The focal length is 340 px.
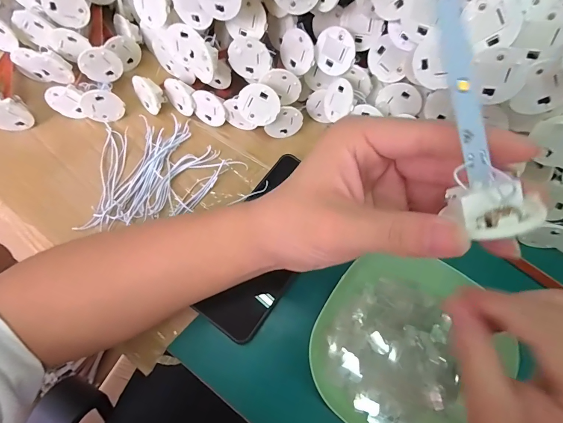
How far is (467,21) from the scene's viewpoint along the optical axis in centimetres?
22.5

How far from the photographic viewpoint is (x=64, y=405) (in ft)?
1.310

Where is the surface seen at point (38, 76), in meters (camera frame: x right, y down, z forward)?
(-0.263, -0.146, 0.370)

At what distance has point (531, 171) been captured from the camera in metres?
0.273

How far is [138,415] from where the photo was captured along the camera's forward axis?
1.381 feet

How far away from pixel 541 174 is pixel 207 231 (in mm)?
269

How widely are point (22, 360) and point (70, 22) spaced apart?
1.013 feet

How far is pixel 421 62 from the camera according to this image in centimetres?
24.8

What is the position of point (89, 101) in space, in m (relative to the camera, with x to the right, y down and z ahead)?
(-0.185, -0.107, 0.329)

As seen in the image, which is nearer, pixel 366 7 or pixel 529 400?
pixel 529 400

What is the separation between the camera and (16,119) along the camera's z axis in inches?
13.26

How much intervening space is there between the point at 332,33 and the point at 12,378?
350 mm

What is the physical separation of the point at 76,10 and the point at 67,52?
4.2 cm

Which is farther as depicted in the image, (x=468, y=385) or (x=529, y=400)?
(x=468, y=385)

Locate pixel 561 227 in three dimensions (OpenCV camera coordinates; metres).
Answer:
(0.237, 0.013, 0.277)

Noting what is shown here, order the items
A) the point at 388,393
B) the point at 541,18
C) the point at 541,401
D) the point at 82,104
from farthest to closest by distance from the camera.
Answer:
the point at 82,104 > the point at 388,393 > the point at 541,18 > the point at 541,401

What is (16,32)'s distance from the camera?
34.3cm

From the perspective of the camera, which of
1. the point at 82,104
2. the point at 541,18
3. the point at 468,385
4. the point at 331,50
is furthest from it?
the point at 82,104

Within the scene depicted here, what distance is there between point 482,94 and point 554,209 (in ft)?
0.424

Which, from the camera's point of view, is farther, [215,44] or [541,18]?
[215,44]

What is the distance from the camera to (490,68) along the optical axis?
21.8cm

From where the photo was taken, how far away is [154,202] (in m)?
0.315

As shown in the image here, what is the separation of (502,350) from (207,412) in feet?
1.214
